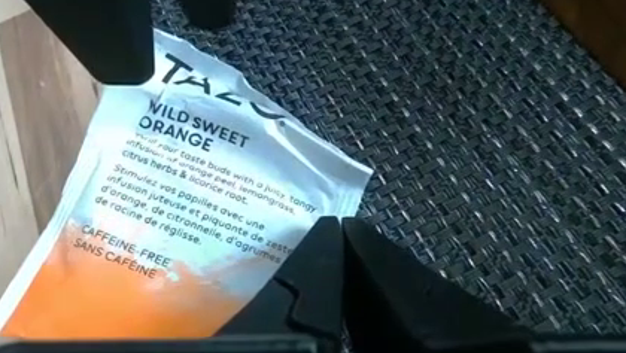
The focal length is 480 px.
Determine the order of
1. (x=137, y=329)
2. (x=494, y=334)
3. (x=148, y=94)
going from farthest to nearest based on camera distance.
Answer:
(x=148, y=94), (x=137, y=329), (x=494, y=334)

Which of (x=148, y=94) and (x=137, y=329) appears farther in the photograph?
(x=148, y=94)

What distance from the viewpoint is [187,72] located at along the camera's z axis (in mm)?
130

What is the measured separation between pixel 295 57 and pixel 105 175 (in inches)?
2.34

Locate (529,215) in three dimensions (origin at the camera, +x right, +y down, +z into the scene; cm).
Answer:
(5.0, 0.9, 11.2)

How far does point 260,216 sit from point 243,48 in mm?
53

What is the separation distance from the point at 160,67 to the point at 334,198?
0.202 ft

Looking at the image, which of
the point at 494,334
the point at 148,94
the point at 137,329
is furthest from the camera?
the point at 148,94

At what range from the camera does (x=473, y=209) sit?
114 mm

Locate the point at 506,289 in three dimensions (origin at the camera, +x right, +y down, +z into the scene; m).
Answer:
(0.042, 0.025, 0.107)

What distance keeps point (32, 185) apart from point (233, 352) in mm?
117

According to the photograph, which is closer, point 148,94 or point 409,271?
point 409,271

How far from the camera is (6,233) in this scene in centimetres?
12.4

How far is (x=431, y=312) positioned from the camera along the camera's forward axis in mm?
65

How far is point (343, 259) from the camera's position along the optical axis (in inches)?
3.35

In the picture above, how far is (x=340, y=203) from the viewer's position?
11.5cm

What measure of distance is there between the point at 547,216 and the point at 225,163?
7.6 cm

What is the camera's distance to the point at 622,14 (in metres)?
0.121

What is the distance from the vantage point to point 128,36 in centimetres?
8.2

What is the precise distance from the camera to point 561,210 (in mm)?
112

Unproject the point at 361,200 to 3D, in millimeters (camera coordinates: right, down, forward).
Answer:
(12, 6, 117)

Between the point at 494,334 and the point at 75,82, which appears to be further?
the point at 75,82

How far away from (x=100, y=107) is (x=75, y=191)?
0.025m
